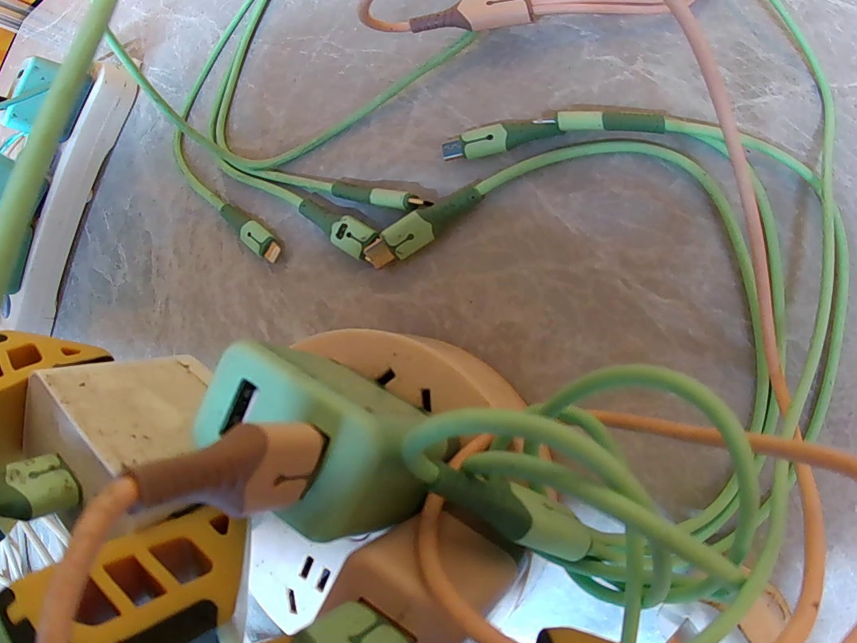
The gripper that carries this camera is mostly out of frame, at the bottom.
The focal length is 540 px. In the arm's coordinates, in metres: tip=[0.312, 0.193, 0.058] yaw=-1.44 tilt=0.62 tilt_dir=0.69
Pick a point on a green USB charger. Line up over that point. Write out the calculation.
Green USB charger: pixel (357, 455)
Where the gripper would land: (429, 634)
Error right in the picture ≈ -0.009 m
Error up in the picture ≈ 0.034 m
Picture right, in the arm's axes = (cos(yaw), sin(yaw)) = (cos(-1.44), sin(-1.44)) = (0.130, -0.991)
Picture up, in the arm's axes = (-sin(yaw), cos(yaw)) = (0.991, 0.130)
Move = error right * picture right + error up * picture up = -0.009 * (0.130, -0.991) + 0.034 * (0.991, 0.130) = (0.033, 0.013) m
New position = tip + move = (0.312, 0.193) + (0.033, 0.013) = (0.345, 0.206) m
Length of the move = sqrt(0.033^2 + 0.013^2) = 0.035 m
Lined up before the move (within 0.02 m)? 0.035 >= 0.02, so no
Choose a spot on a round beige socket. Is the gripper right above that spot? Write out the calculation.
Round beige socket: pixel (455, 378)
Where the gripper would land: (429, 634)
Error right in the picture ≈ -0.007 m (measured parallel to the ground, though from here the point appears right of the landing spot)
Error up in the picture ≈ 0.048 m
Picture right, in the arm's axes = (cos(yaw), sin(yaw)) = (cos(-1.44), sin(-1.44)) = (0.130, -0.991)
Picture up, in the arm's axes = (-sin(yaw), cos(yaw)) = (0.991, 0.130)
Move = error right * picture right + error up * picture up = -0.007 * (0.130, -0.991) + 0.048 * (0.991, 0.130) = (0.047, 0.013) m
New position = tip + move = (0.312, 0.193) + (0.047, 0.013) = (0.359, 0.206) m
Length of the move = sqrt(0.047^2 + 0.013^2) = 0.049 m
Lined up (within 0.02 m)? 0.049 >= 0.02, so no
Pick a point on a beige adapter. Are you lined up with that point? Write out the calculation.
Beige adapter: pixel (389, 573)
Where the gripper would land: (429, 634)
Error right in the picture ≈ -0.003 m
Error up in the picture ≈ 0.016 m
Picture right, in the arm's axes = (cos(yaw), sin(yaw)) = (cos(-1.44), sin(-1.44)) = (0.130, -0.991)
Picture up, in the arm's axes = (-sin(yaw), cos(yaw)) = (0.991, 0.130)
Move = error right * picture right + error up * picture up = -0.003 * (0.130, -0.991) + 0.016 * (0.991, 0.130) = (0.015, 0.005) m
New position = tip + move = (0.312, 0.193) + (0.015, 0.005) = (0.327, 0.198) m
Length of the move = sqrt(0.015^2 + 0.005^2) = 0.016 m
Lined up (within 0.02 m)? 0.016 < 0.02, so yes
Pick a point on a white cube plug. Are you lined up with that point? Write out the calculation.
White cube plug: pixel (111, 409)
Where the gripper would land: (429, 634)
Error right in the picture ≈ -0.072 m
Error up in the picture ≈ 0.041 m
Picture right, in the arm's axes = (cos(yaw), sin(yaw)) = (cos(-1.44), sin(-1.44)) = (0.130, -0.991)
Picture up, in the arm's axes = (-sin(yaw), cos(yaw)) = (0.991, 0.130)
Move = error right * picture right + error up * picture up = -0.072 * (0.130, -0.991) + 0.041 * (0.991, 0.130) = (0.031, 0.077) m
New position = tip + move = (0.312, 0.193) + (0.031, 0.077) = (0.343, 0.270) m
Length of the move = sqrt(0.031^2 + 0.077^2) = 0.083 m
Lined up (within 0.02 m)? 0.083 >= 0.02, so no
